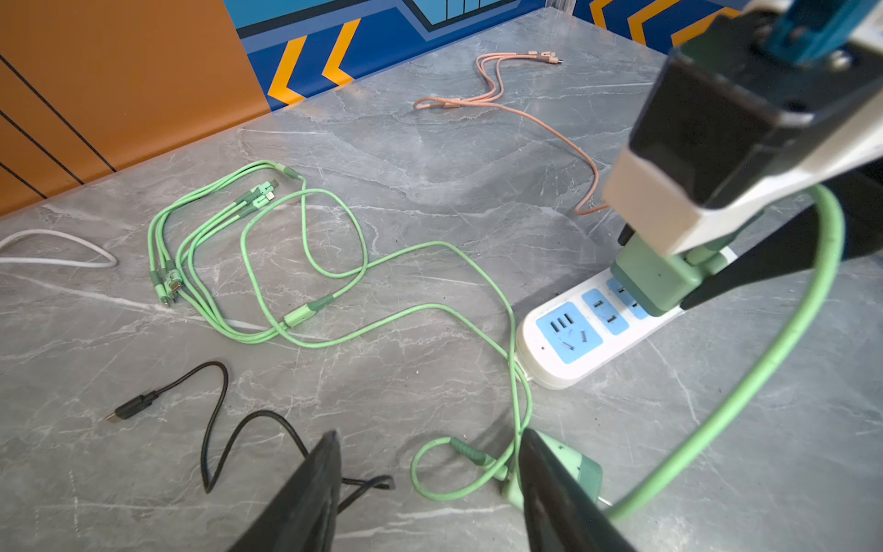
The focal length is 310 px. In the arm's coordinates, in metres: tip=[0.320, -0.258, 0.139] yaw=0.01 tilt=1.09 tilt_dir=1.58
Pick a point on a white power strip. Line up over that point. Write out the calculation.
White power strip: pixel (593, 323)
Spot straight below the gripper: (433, 476)
Error right in the image ~ 0.114 m
Error up in the image ~ 0.085 m
Image right, in the arm's axes = (cos(yaw), sin(yaw)) = (cos(0.01), sin(0.01)) = (1.000, 0.010)
Image up, in the arm's axes = (-sin(yaw), cos(yaw)) = (-0.010, 1.000)
Move = error right * image right + error up * image up = 0.114 * (1.000, 0.010) + 0.085 * (-0.010, 1.000) = (0.113, 0.086) m
New position = tip + move = (0.320, -0.258) + (0.113, 0.086) = (0.433, -0.172) m
Length of the move = sqrt(0.113**2 + 0.086**2) = 0.142 m
Lined up already (within 0.02 m)? 0.142 >= 0.02, so no
